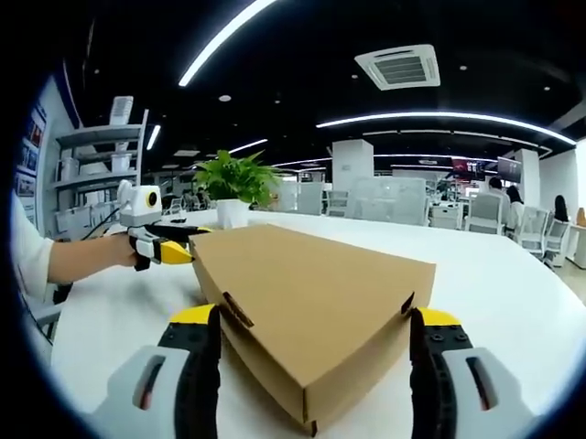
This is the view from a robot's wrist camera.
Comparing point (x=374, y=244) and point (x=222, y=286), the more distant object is point (x=374, y=244).
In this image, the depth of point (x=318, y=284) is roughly 0.12 metres.
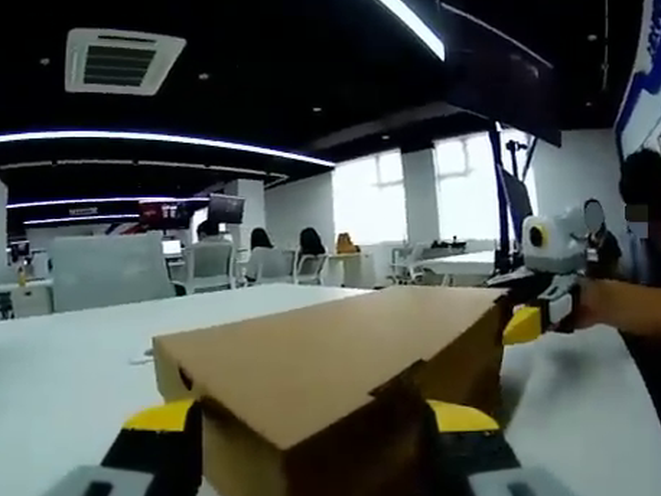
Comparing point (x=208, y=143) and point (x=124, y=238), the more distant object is point (x=208, y=143).
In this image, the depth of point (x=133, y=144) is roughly 3.85 metres.
